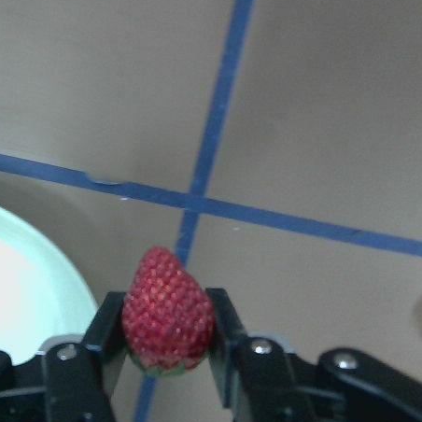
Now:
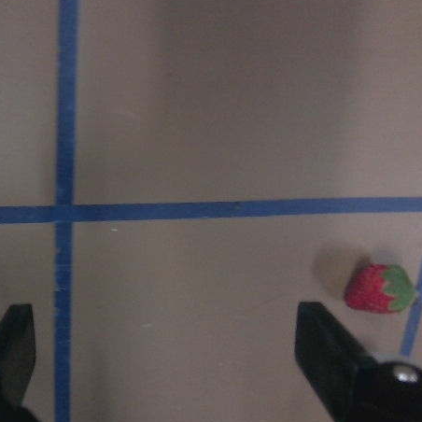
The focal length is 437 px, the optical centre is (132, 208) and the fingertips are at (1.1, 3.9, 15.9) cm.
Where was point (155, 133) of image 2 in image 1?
[296, 147]
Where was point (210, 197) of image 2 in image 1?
[333, 219]
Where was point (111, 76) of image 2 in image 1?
[267, 85]
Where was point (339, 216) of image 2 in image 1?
out of view
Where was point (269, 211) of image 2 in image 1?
[385, 245]
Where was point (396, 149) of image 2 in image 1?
out of view
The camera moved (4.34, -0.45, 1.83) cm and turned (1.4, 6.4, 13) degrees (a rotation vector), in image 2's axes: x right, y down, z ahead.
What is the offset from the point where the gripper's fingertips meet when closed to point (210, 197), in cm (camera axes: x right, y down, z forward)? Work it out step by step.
Match in image 1: (333, 219)
Lens distortion: small
With the camera's turn undone = (333, 219) rotated by (-1.4, -6.4, -13) degrees = (276, 191)
Disparity in x = 276 − 210 = 66 px
Pixels from centre = 276 − 132 = 144 px
Depth = (focal length × move right − pixels from centre × move ahead) / disparity = (437 × 4.34 − 144 × 1.83) / 66 = (1896.58 − 263.52) / 66 = 1633.06 / 66 = 24.7 cm
Right of the camera = (x − centre x) × depth / focal length = (210 − 132) × 24.7 / 437 = 4.4 cm
Down from the camera = (y − centre y) × depth / focal length = (197 − 208) × 24.7 / 437 = -0.6 cm
Offset = (right, down, depth) − fingertips = (4.4, -0.6, 24.7) − (1.1, 3.9, 15.9) = (3.3, -4.5, 8.8) cm
If I closed now, would that point be between the fingertips? no
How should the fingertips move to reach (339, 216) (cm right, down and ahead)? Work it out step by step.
Match in image 1: out of view, so can't triangulate
Depth ≈ 26.7 cm
Right of the camera = (x − centre x) × depth / focal length = (339 − 132) × 26.7 / 437 = 12.6 cm
Down from the camera = (y − centre y) × depth / focal length = (216 − 208) × 26.7 / 437 = 0.5 cm
Offset = (right, down, depth) − fingertips = (12.6, 0.5, 26.7) − (1.1, 3.9, 15.9) = (11.5, -3.4, 10.8) cm
If I closed now, would that point be between the fingertips? no
